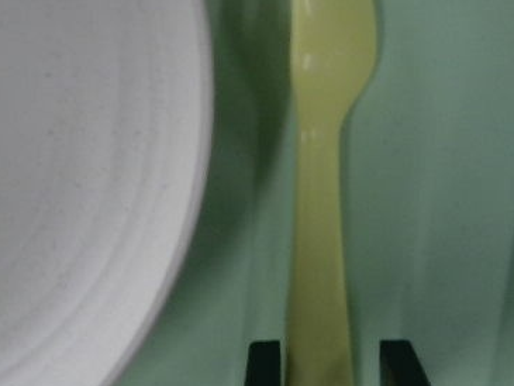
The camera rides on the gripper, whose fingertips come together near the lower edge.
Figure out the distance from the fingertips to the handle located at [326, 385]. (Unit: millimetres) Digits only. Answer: 2
